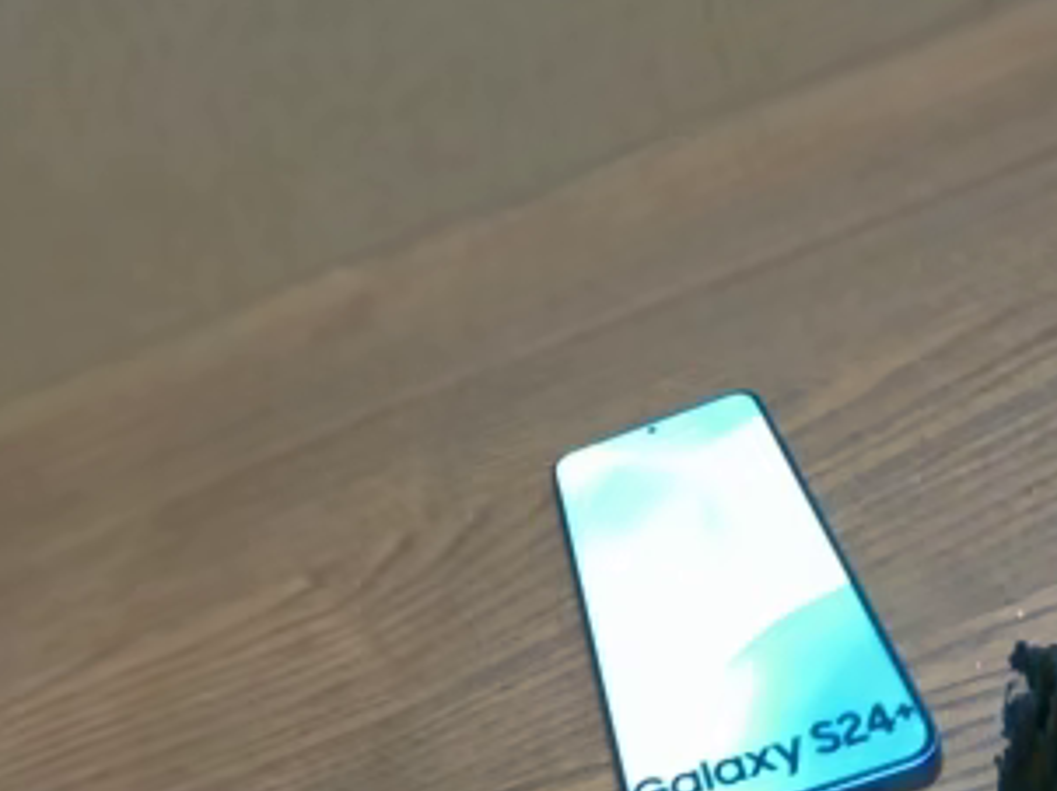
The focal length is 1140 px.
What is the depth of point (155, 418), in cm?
56.3
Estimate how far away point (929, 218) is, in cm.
46.1
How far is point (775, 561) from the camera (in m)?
0.323
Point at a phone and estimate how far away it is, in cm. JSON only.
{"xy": [771, 726], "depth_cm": 27.8}
